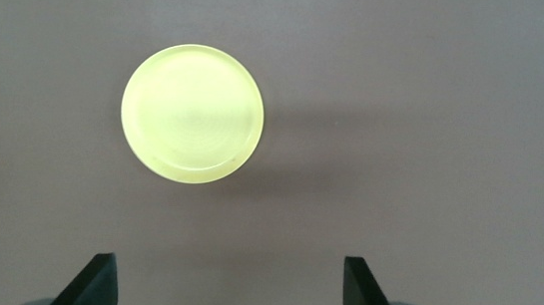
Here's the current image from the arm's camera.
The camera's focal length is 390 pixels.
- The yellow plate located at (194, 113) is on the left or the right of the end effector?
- Left
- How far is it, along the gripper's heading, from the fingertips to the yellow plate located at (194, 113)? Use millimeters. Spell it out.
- Three hundred sixty-four millimetres
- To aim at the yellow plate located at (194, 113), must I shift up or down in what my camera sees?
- Up
